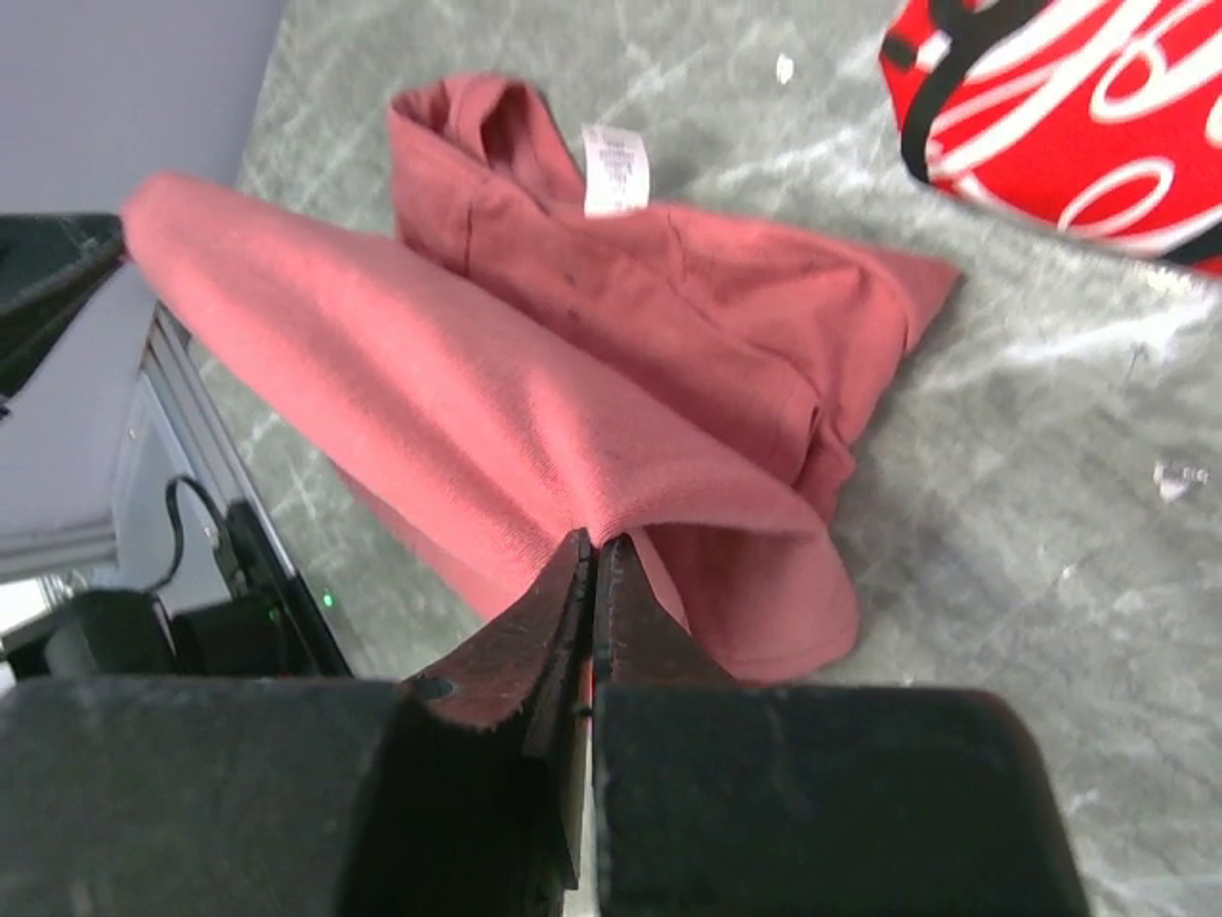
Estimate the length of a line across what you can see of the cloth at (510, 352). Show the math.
Physical size ≈ 24.8 cm
Opposite edges: (137, 193), (836, 491)
Size in pixels = √((836 − 137)² + (491 − 193)²) = 760 px
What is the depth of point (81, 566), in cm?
74.6
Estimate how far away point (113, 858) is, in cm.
2.9
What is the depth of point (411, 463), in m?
0.17
